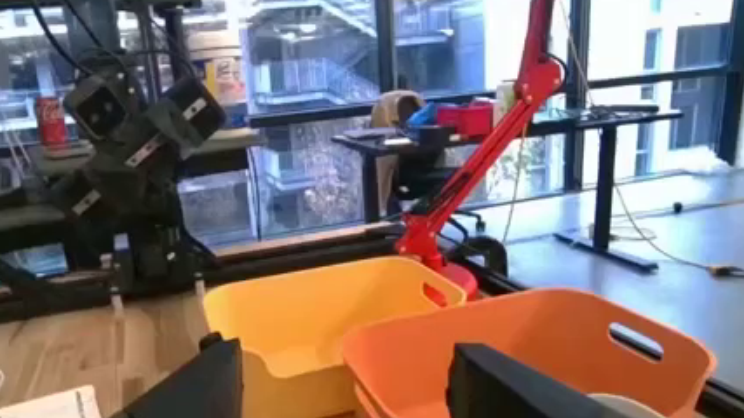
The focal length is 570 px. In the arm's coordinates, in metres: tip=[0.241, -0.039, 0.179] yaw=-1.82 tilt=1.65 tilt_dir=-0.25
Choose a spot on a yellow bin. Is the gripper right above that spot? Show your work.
Yellow bin: pixel (290, 312)
Where the gripper would land: below the image
Offset right in the image ~ -0.034 m
Offset up in the image ~ 0.413 m
Image right, in the arm's axes = (cos(yaw), sin(yaw)) = (cos(-1.82), sin(-1.82)) = (-0.247, -0.969)
Image up, in the arm's axes = (-sin(yaw), cos(yaw)) = (0.969, -0.247)
Move = offset right * image right + offset up * image up = -0.034 * (-0.247, -0.969) + 0.413 * (0.969, -0.247) = (0.409, -0.069) m
Goal = tip + move = (0.241, -0.039) + (0.409, -0.069) = (0.650, -0.108) m
Distance to move = sqrt(0.409**2 + (-0.069)**2) = 0.415 m
Lined up (within 0.02 m)? 0.415 >= 0.02, so no
